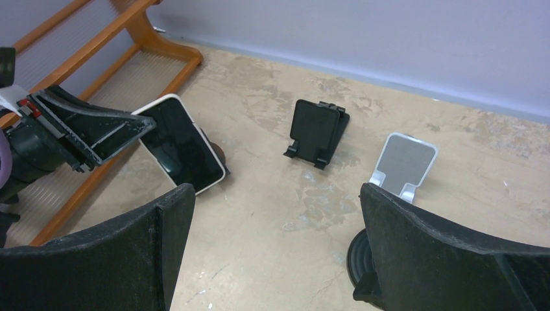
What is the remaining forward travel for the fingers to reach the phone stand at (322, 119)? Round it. ~23 cm.
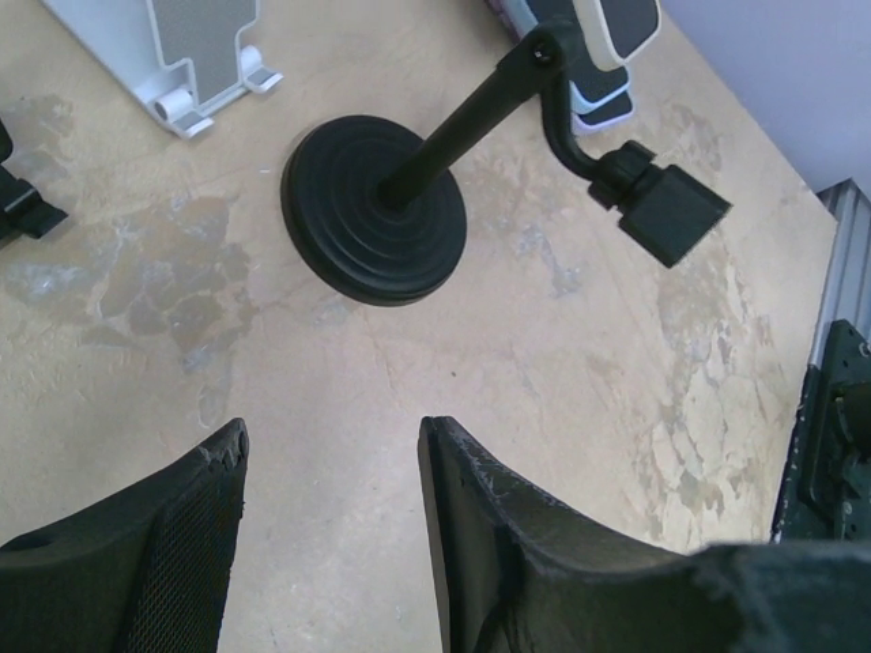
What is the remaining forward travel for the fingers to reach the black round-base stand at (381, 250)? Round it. ~16 cm.
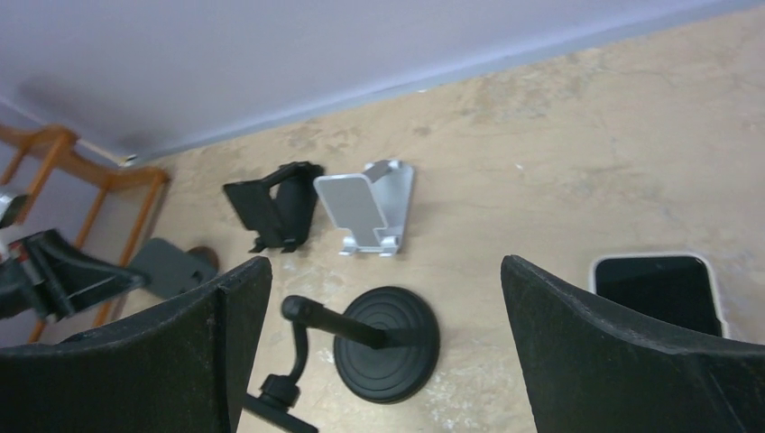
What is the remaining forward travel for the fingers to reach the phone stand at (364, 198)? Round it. ~18 cm.
